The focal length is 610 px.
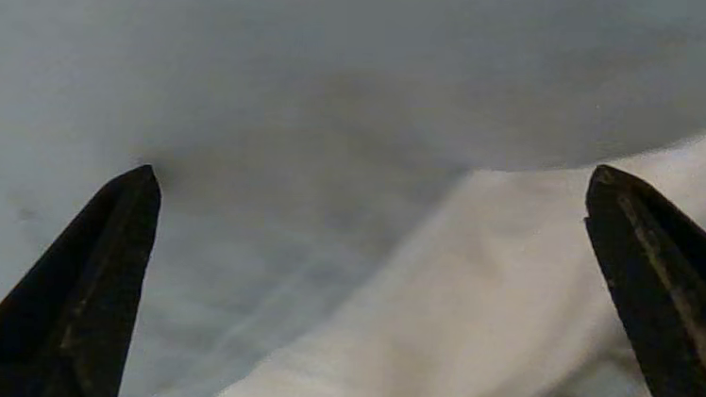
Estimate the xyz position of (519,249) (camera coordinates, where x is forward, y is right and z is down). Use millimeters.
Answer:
(239, 64, 20)

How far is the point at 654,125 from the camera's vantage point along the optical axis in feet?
0.779

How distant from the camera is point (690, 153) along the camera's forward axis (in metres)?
0.248

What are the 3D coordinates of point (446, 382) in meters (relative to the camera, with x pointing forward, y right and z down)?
(0.261, 0.039, 0.079)

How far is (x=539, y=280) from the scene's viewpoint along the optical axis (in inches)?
9.70

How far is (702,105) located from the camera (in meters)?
0.237

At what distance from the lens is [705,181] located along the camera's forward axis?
0.264 m

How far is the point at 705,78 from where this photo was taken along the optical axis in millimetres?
233

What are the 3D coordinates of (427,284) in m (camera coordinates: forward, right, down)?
(0.237, 0.028, 0.033)

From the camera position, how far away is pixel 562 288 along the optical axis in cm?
25.2

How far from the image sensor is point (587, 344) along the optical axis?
28.2 cm

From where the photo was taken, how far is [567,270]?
249 millimetres
